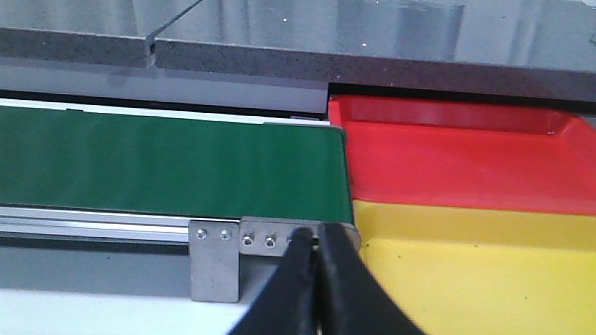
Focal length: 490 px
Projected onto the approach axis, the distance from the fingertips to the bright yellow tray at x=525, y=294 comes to 21 centimetres.
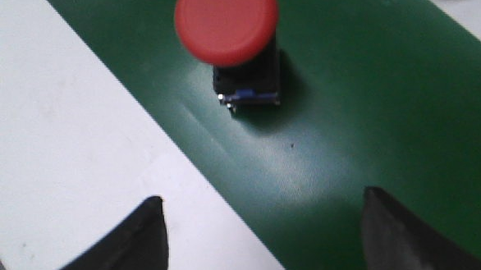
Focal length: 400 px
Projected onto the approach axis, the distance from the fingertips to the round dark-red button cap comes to 4 centimetres.
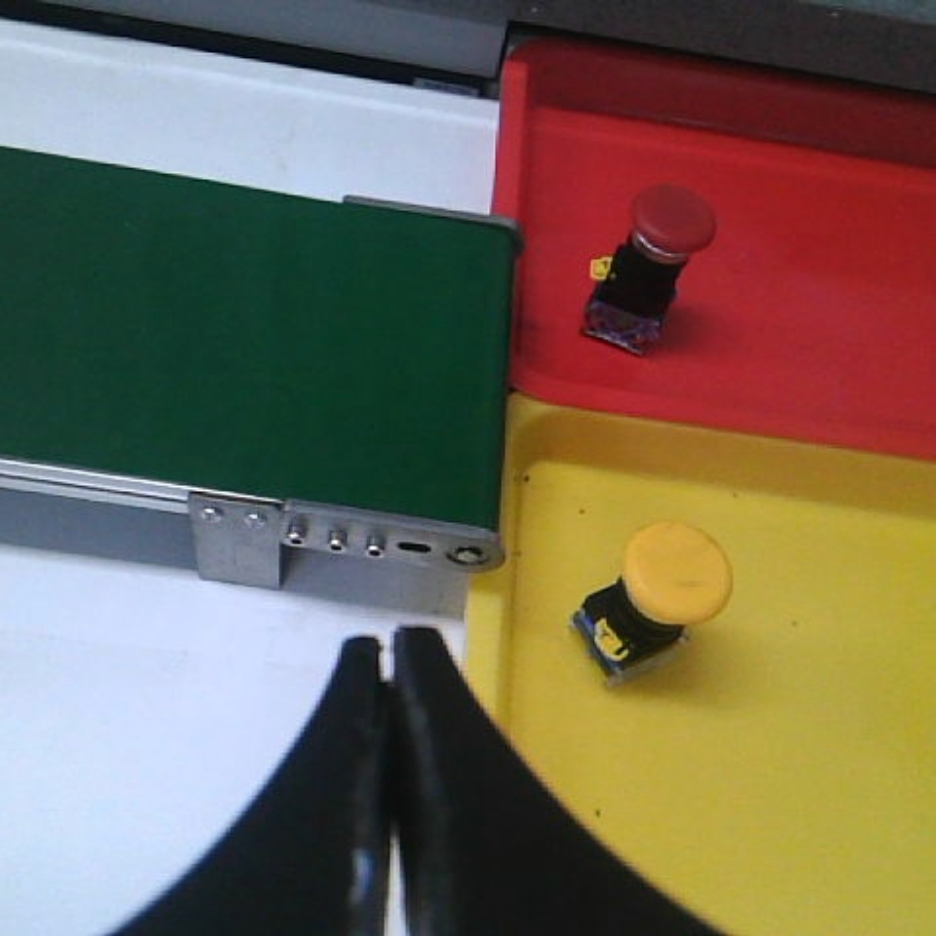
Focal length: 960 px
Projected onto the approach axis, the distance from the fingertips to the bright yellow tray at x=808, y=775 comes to 21 centimetres.
